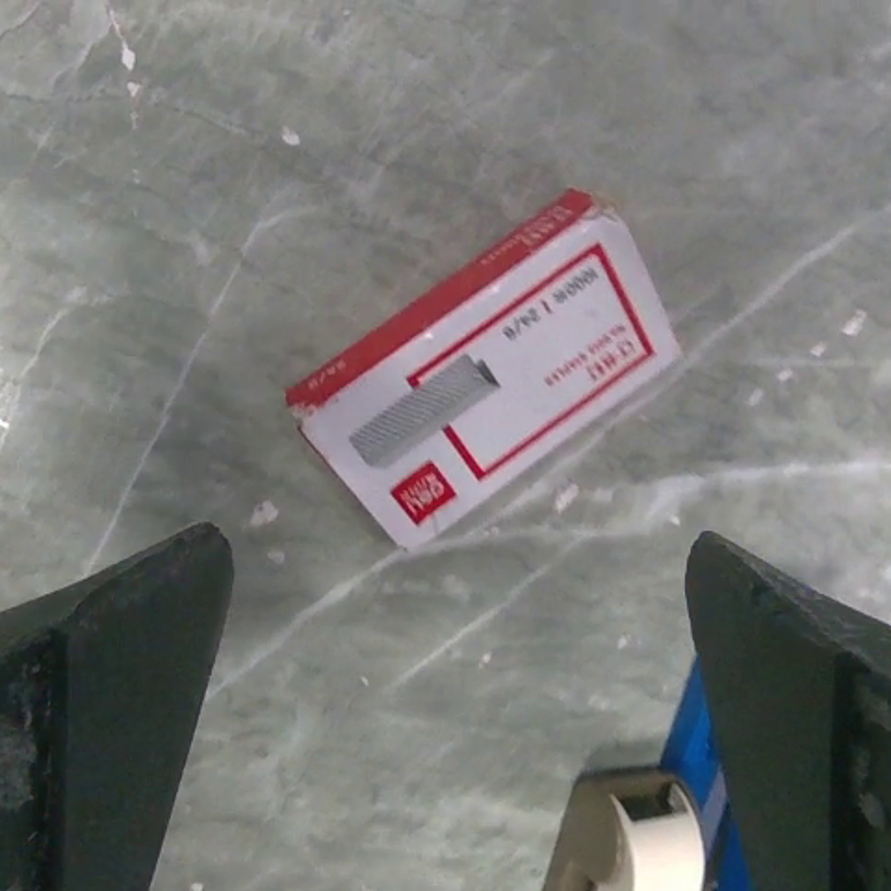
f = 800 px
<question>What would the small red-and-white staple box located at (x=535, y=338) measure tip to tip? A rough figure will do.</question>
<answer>Around 7 centimeters, longest side.</answer>
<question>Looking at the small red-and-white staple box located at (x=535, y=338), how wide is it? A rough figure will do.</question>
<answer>It measures about 4 centimeters.</answer>
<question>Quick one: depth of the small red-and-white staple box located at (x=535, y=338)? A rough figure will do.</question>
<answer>Maybe 15 centimeters.</answer>
